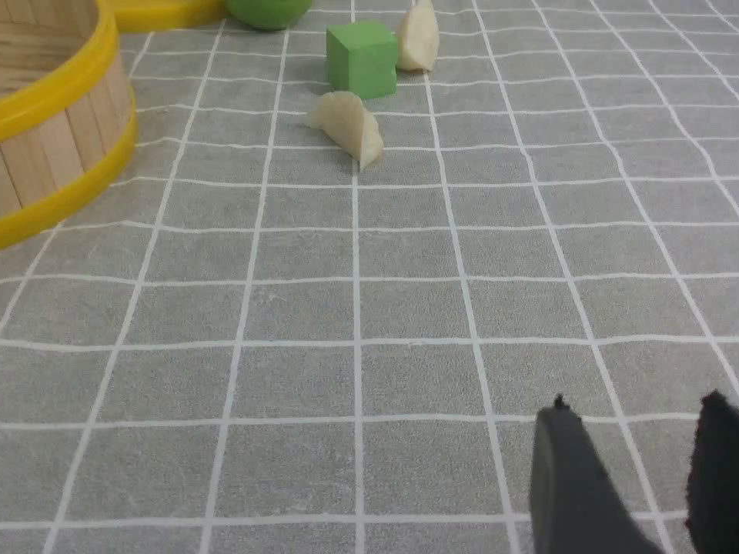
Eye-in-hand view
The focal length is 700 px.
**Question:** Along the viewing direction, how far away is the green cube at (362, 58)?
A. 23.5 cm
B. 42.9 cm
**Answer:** B

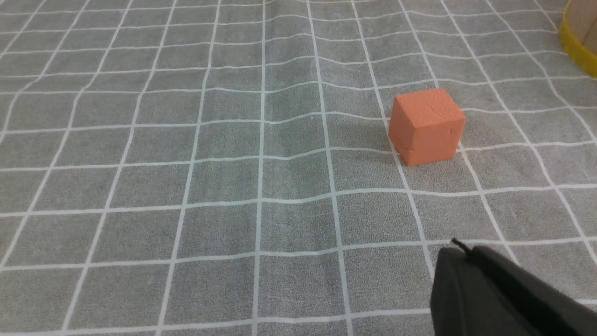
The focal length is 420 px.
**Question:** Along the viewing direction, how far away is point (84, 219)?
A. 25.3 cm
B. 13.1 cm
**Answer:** A

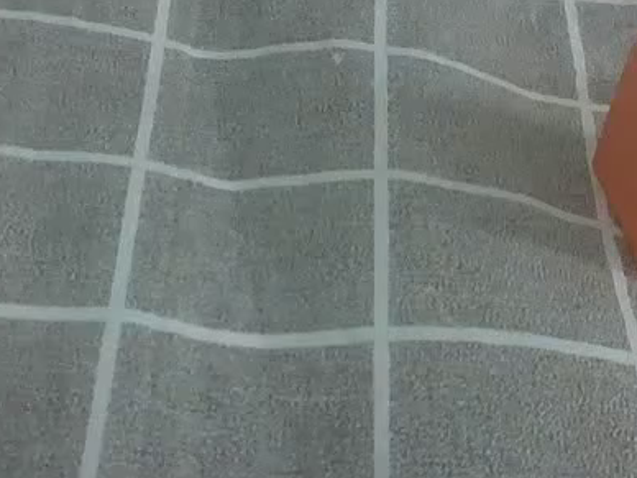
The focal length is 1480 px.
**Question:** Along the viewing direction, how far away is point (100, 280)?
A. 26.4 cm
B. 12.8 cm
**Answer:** A

